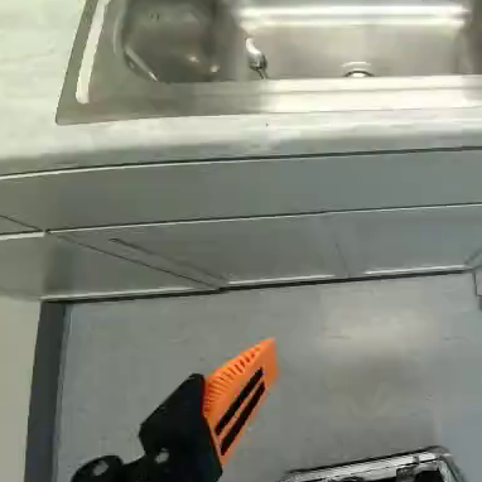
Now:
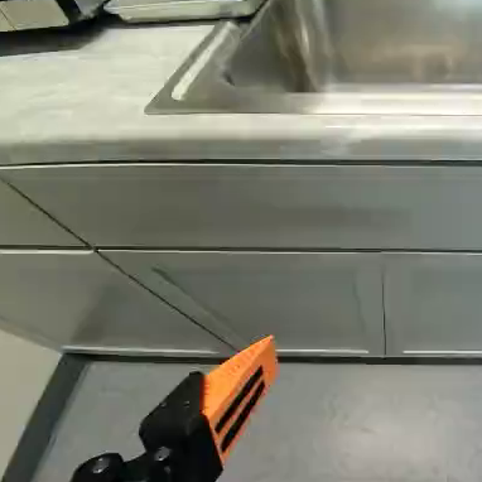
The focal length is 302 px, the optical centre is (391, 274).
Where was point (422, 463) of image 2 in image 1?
[386, 357]
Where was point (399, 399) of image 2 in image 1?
[364, 311]
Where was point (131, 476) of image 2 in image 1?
on the gripper
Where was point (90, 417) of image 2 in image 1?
[90, 354]
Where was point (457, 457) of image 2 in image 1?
[413, 350]
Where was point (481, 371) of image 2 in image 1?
[434, 281]
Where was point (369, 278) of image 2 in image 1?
[318, 229]
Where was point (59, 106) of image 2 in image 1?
out of view
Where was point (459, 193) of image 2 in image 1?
[384, 170]
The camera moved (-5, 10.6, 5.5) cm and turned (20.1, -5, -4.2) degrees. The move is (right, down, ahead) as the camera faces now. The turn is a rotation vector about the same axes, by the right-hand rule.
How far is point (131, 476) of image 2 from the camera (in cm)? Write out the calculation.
Same point in image 1: it moves with the camera, so can't triangulate
Depth ≈ 10.1 cm
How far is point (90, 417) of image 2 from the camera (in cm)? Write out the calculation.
Same point in image 1: (90, 354)
Lens distortion: too large to triangulate
Depth ≈ 83.8 cm
